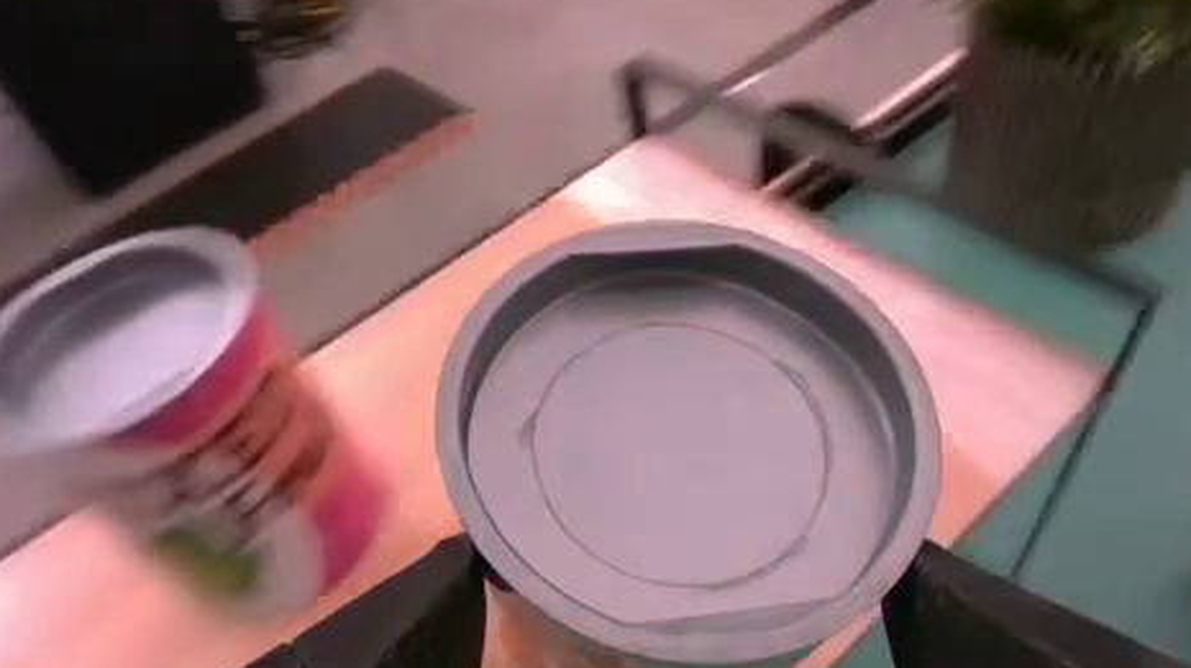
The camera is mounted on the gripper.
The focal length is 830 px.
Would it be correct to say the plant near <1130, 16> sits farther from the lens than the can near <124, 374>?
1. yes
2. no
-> 1. yes
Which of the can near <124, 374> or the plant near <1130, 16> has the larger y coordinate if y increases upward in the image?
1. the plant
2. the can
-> 1. the plant
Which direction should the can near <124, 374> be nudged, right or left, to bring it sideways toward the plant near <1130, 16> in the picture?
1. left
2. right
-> 2. right
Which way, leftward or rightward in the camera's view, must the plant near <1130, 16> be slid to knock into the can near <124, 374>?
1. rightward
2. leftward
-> 2. leftward
